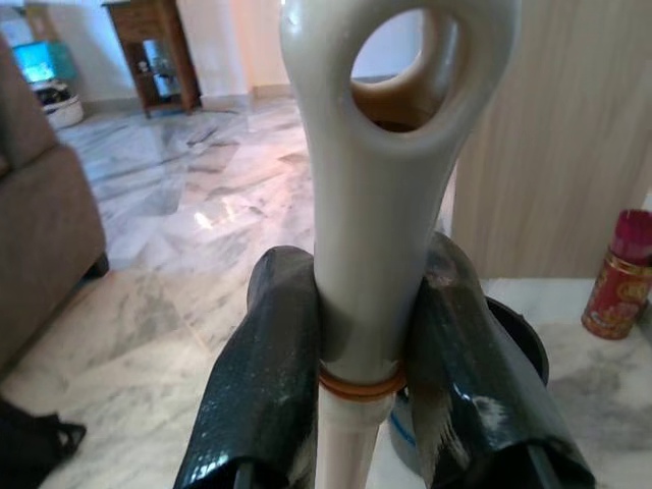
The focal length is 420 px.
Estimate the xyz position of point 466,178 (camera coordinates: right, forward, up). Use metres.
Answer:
(0.344, 1.049, 0.161)

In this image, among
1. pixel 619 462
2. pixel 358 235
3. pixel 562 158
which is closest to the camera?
pixel 358 235

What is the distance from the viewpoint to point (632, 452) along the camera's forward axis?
32.62 inches

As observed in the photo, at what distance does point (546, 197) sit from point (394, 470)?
741 millimetres

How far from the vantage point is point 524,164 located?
100.5 centimetres

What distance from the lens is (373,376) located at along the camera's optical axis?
0.09 m

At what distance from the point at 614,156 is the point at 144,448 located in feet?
4.13

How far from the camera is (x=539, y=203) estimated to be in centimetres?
106.4

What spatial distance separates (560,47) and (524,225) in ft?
1.44

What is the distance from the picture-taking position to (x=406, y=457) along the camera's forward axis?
807 millimetres

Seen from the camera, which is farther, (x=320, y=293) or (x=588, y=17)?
(x=588, y=17)

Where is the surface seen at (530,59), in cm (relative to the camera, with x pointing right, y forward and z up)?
(42.3, 87.5, 38.6)

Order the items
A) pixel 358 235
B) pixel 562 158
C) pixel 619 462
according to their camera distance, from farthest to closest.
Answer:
pixel 562 158 > pixel 619 462 > pixel 358 235

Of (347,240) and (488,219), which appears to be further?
(488,219)

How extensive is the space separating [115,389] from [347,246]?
3.890 feet

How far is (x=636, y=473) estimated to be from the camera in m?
0.81

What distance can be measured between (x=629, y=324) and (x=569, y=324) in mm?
124

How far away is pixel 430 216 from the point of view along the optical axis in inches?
2.76

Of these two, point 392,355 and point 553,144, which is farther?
point 553,144

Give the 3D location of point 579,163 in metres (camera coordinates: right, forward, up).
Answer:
(0.594, 0.987, 0.188)

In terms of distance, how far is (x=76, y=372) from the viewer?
1.11 m

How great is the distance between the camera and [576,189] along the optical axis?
1.03 m

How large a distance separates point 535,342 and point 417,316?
2.498 feet
